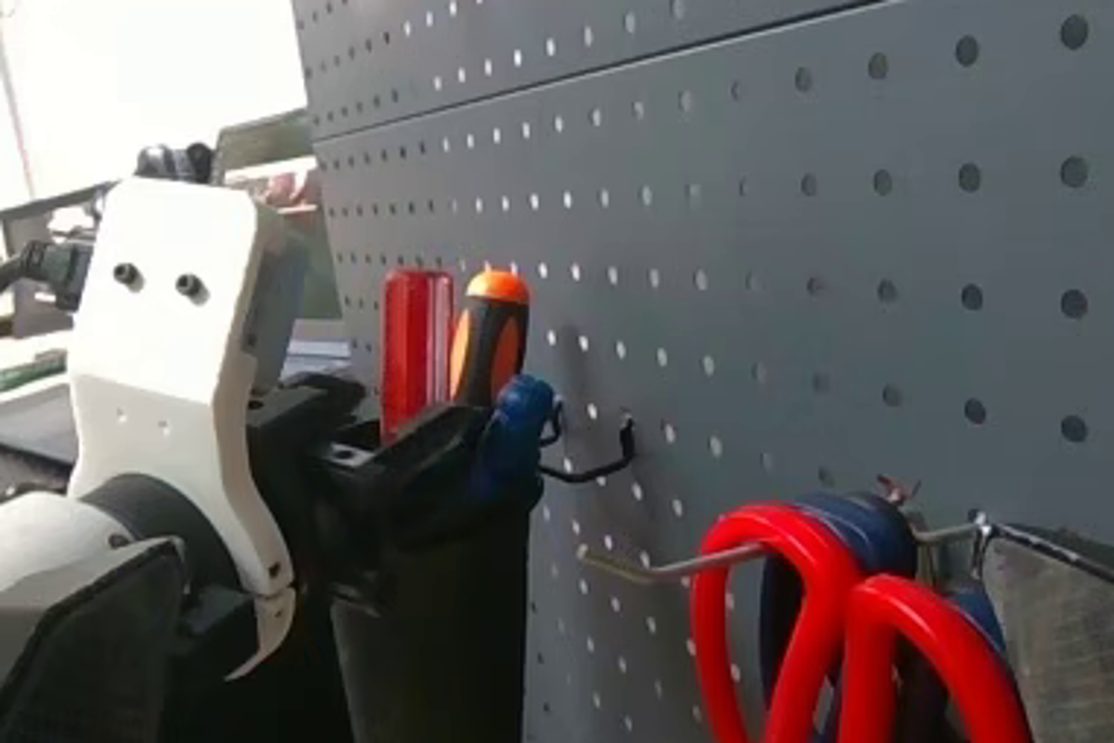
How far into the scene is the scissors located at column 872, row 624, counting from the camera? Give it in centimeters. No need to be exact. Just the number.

24

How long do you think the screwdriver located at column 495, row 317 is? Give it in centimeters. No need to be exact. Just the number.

4

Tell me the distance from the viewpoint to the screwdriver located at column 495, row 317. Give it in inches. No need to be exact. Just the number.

14

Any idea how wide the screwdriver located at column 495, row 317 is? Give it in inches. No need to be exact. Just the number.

1

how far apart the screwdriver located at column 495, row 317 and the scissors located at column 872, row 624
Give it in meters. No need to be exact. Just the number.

0.16

